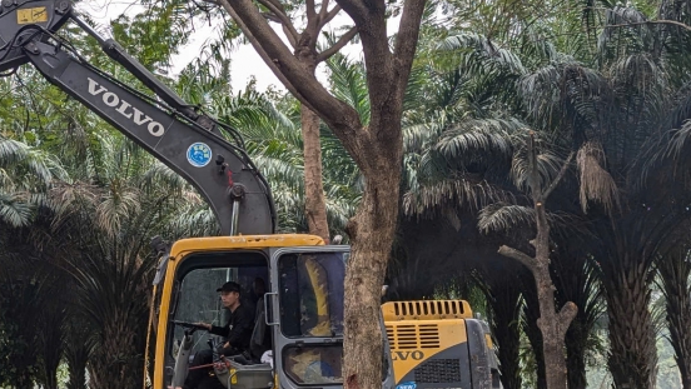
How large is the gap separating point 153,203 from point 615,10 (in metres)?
8.99

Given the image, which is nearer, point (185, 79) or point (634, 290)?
point (185, 79)

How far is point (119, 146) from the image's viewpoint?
21.2 metres

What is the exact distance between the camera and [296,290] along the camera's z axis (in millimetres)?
9993

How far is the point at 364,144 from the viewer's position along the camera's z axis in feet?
27.3

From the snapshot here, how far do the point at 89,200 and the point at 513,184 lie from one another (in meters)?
8.38

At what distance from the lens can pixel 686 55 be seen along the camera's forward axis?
19.8m

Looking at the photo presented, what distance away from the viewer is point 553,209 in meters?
21.9

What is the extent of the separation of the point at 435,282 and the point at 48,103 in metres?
11.2

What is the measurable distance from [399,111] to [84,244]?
547 inches

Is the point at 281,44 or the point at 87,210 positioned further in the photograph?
the point at 87,210

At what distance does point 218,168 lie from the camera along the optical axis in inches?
438

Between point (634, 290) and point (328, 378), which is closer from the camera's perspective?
point (328, 378)

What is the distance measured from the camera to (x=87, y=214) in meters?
20.3

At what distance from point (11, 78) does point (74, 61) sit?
3057 mm

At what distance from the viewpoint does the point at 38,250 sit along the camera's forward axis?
21599mm

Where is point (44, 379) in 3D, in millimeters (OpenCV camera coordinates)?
(-7335, 4540, 24917)

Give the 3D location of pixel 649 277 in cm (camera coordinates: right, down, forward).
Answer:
(601, 168, 2232)

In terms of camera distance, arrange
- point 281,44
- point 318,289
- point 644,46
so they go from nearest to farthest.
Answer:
point 281,44
point 318,289
point 644,46

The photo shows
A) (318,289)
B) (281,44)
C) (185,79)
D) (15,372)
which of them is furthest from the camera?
(15,372)

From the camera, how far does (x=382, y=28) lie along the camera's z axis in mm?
8230

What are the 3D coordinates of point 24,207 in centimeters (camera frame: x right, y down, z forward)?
(-647, 24, 2061)

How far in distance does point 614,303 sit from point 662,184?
8.78ft
